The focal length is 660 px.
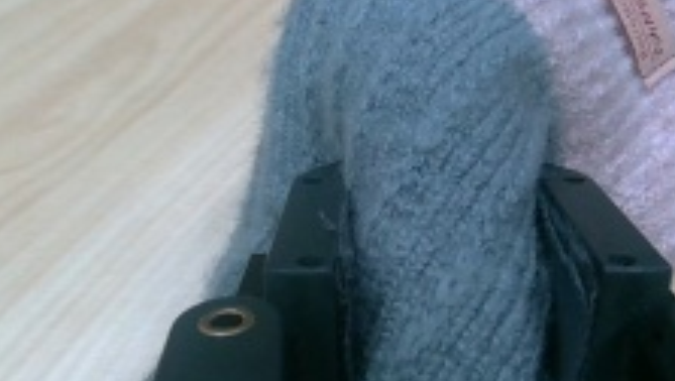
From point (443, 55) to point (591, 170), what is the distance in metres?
0.029

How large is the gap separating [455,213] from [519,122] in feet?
0.054

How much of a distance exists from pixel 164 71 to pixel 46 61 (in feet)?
0.145

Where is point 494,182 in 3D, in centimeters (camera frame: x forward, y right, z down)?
(8.4, 2.1, -0.1)

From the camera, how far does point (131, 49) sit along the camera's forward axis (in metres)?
0.247

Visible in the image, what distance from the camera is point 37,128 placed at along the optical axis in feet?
0.759

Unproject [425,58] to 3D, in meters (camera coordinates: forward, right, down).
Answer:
(0.091, 0.012, -0.018)

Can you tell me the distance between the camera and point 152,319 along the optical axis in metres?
0.190

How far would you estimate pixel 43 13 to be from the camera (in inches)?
10.27

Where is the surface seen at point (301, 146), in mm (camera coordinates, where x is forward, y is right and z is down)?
(111, -6, -7)

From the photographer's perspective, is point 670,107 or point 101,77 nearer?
point 670,107

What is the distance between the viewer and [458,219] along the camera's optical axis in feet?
0.270

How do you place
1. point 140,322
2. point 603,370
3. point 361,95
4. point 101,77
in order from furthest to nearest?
1. point 101,77
2. point 140,322
3. point 361,95
4. point 603,370

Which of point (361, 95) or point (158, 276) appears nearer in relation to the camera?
point (361, 95)

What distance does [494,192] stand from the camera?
8.4 cm

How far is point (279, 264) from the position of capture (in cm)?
7.4

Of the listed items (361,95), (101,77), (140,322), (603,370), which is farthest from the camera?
(101,77)

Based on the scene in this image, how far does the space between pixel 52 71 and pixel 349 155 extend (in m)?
0.185

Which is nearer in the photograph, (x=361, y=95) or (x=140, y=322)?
(x=361, y=95)

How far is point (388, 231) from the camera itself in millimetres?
83

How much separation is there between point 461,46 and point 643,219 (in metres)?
0.039

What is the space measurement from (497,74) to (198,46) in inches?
6.88

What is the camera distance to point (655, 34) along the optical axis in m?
0.098
